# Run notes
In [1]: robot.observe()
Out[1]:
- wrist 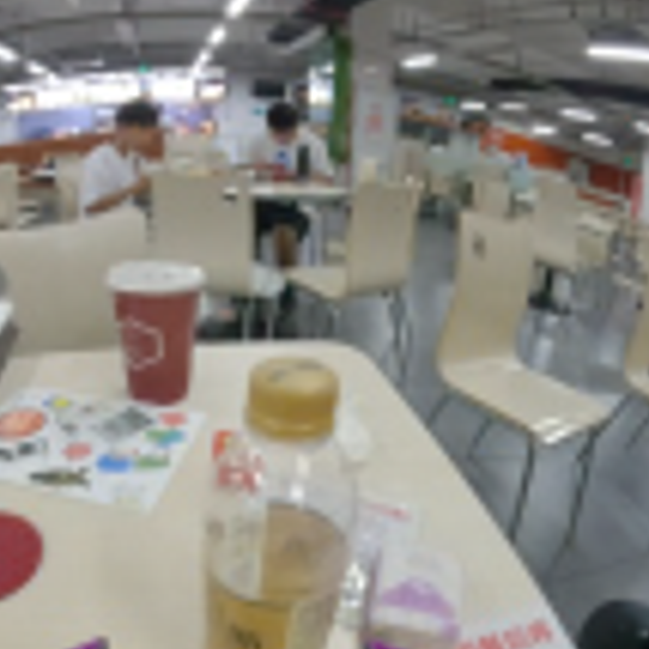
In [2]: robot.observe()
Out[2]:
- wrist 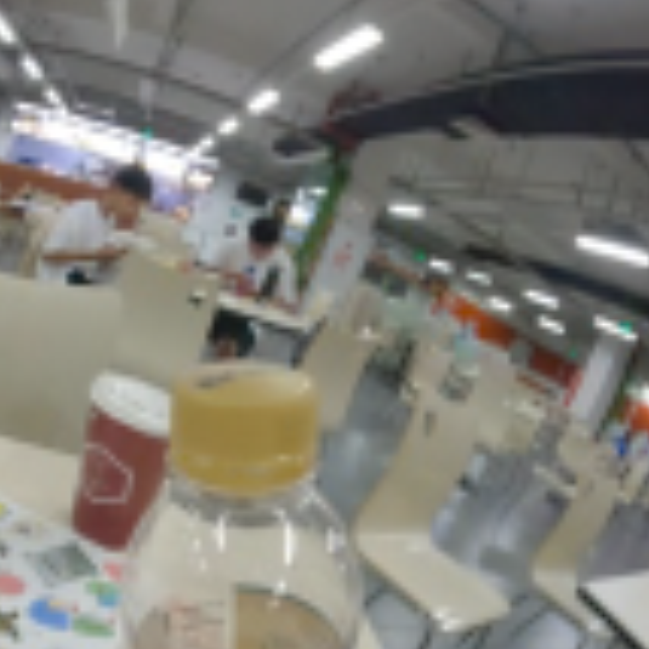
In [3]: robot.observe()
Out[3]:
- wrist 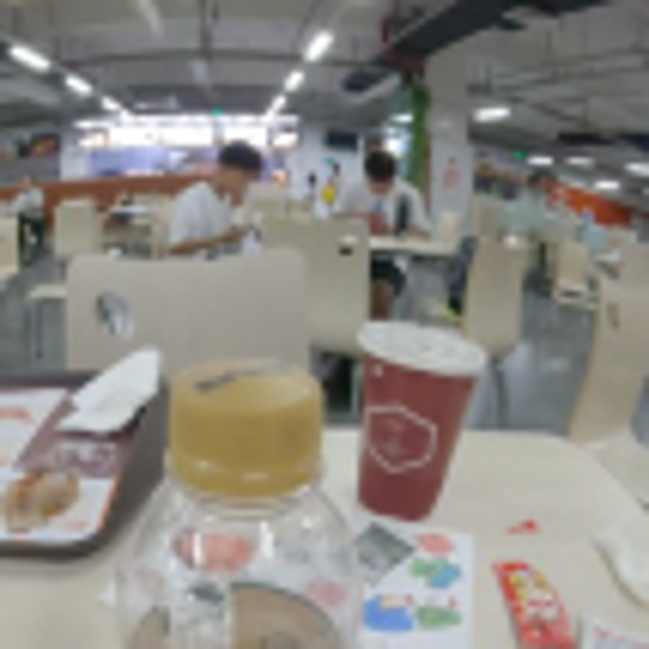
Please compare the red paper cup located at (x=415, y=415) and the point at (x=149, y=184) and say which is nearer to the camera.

red paper cup located at (x=415, y=415)

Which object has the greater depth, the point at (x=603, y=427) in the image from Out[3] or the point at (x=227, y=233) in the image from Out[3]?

point at (x=227, y=233) in the image from Out[3]

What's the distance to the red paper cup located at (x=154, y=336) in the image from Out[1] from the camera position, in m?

0.46

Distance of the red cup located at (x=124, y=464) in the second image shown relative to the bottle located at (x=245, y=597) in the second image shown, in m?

0.32

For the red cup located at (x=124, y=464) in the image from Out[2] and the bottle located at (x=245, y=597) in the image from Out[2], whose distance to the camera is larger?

red cup

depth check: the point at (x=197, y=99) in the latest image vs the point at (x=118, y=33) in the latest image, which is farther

point at (x=197, y=99) in the latest image

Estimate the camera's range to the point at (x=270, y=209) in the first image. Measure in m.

2.86

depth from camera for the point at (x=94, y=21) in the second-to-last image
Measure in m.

5.36

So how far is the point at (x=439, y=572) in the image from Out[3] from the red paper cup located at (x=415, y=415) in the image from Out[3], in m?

0.10

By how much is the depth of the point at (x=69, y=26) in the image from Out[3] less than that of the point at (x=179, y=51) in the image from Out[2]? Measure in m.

0.98

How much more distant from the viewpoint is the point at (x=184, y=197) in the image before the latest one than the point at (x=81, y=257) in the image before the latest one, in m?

5.78

